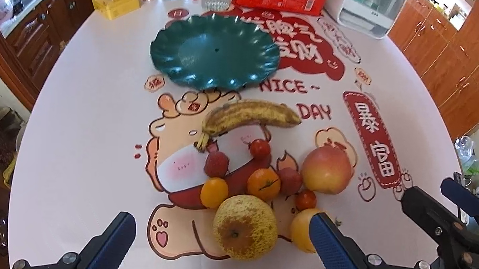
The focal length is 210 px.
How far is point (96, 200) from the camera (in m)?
0.24
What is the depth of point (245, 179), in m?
0.27
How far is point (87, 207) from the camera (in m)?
0.24
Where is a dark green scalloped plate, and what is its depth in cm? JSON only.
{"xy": [227, 53], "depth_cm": 35.9}
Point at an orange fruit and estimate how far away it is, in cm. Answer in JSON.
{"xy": [263, 183], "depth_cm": 23.2}
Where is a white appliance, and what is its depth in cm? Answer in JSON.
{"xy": [352, 6], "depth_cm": 41.3}
